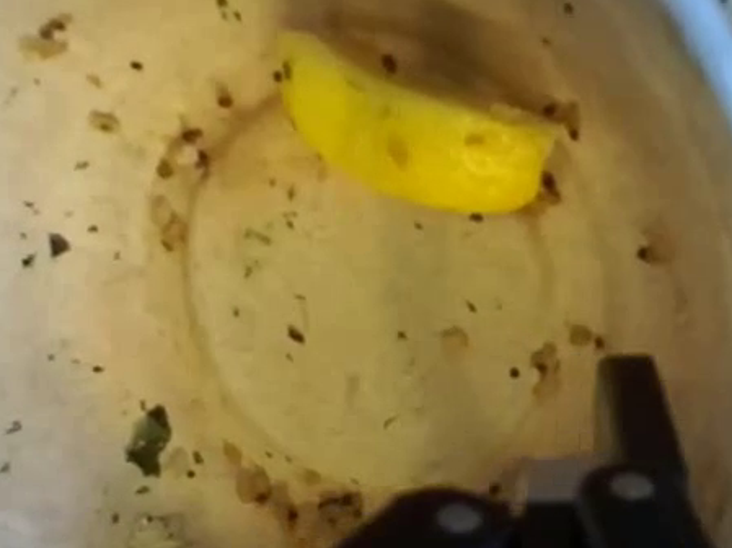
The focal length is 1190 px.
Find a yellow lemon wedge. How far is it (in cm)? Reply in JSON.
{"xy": [444, 152], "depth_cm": 19.9}
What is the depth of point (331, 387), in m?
0.241
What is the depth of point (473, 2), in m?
0.194
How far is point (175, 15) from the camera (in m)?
0.210
